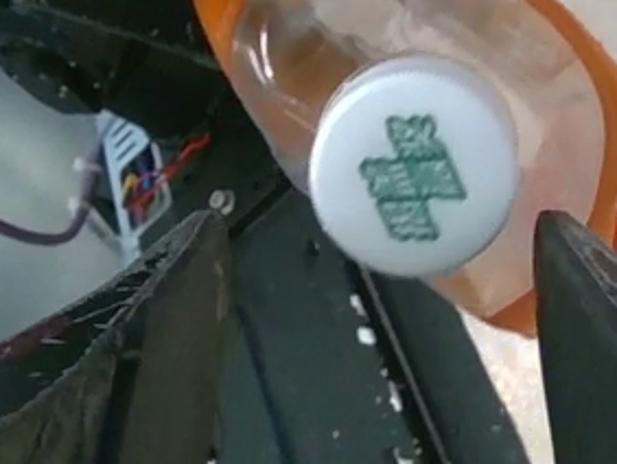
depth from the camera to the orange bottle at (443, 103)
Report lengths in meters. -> It's about 0.130 m away.
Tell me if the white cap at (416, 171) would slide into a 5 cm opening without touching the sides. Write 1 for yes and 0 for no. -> 1
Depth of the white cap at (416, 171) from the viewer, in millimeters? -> 130 mm from the camera.
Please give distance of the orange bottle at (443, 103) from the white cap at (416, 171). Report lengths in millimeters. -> Somewhere around 10 mm.
